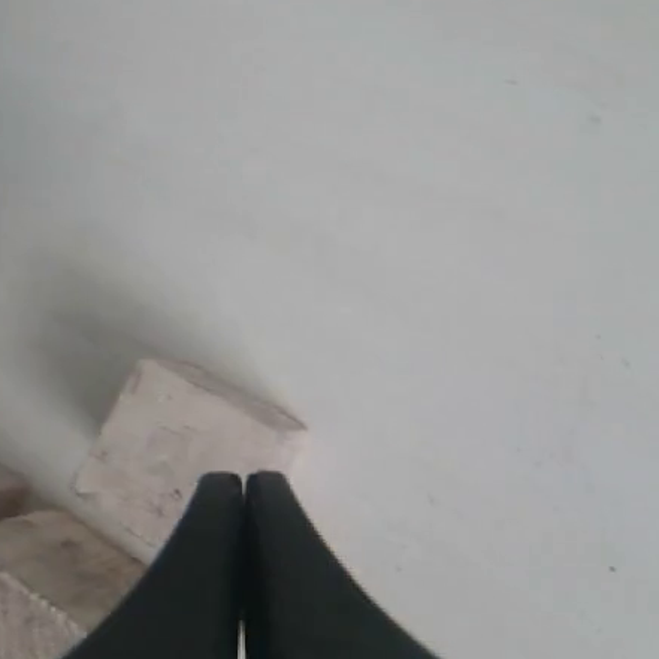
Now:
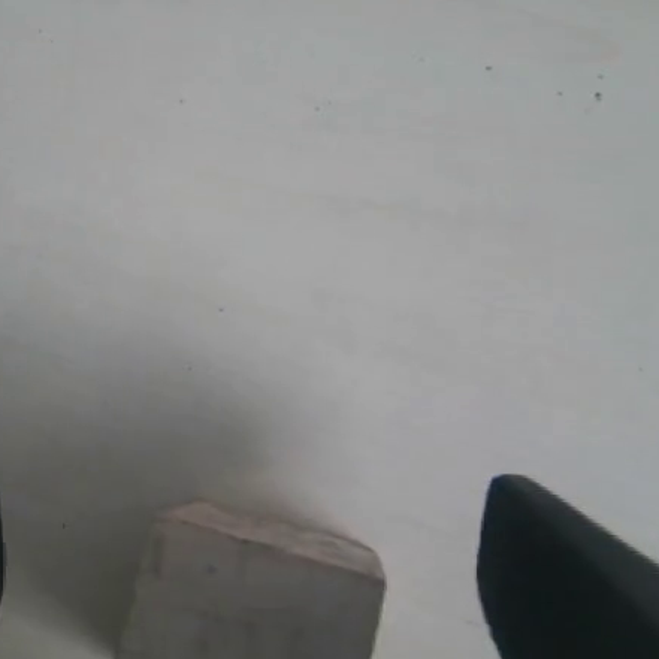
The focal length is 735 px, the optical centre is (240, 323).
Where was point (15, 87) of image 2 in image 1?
[154, 27]
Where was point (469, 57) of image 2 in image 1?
[527, 61]
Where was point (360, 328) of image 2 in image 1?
[372, 273]
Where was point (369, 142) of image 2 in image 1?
[421, 121]
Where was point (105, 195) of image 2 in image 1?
[201, 126]
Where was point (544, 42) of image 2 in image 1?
[598, 59]
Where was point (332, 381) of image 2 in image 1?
[338, 310]
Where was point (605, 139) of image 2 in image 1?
[627, 155]
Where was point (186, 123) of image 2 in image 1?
[276, 79]
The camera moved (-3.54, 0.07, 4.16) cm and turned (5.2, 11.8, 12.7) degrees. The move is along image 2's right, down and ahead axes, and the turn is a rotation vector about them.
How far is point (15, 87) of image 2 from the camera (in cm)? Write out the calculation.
In image 1: (154, 27)
Lens distortion: small
With the camera's turn undone = (154, 27) rotated by (-5.2, -11.8, -12.7) degrees = (-58, 131)
Parallax in x = -58 - 15 = -73 px
Pixels from centre = -58 - 240 = -298 px
Depth = (focal length · move right - pixels from centre · move ahead) / parallax = (735 · (-3.54) - (-298) · 4.16) / (-73) = (-2601.9 - (-1239.68)) / (-73) = -1362.22 / (-73) = 18.7 cm
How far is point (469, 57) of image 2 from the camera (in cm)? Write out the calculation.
In image 1: (527, 61)
Lens distortion: small
With the camera's turn undone = (527, 61) rotated by (-5.2, -11.8, -12.7) degrees = (307, 108)
Parallax in x = 307 - 469 = -162 px
Pixels from centre = 307 - 240 = 67 px
Depth = (focal length · move right - pixels from centre · move ahead) / parallax = (735 · (-3.54) - 67 · 4.16) / (-162) = (-2601.9 - 278.72) / (-162) = -2880.62 / (-162) = 17.8 cm
